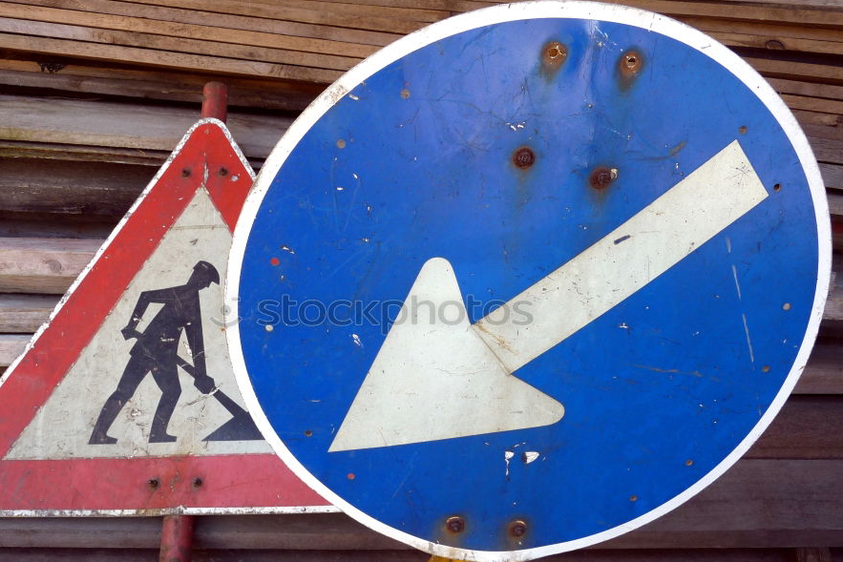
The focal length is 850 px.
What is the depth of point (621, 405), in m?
1.083
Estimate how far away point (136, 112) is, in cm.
164.4
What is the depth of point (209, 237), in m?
1.400
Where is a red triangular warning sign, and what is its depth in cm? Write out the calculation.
Position in the image: (130, 377)
Endpoints: (52, 511), (247, 165)
Apparent size = sqrt((247 - 52)^2 + (511 - 165)^2) = 397 px
Real size: about 65.0 cm
Distance from the camera = focal length * real size / apparent size = 850 * 65.0 / 397 = 139.2 cm
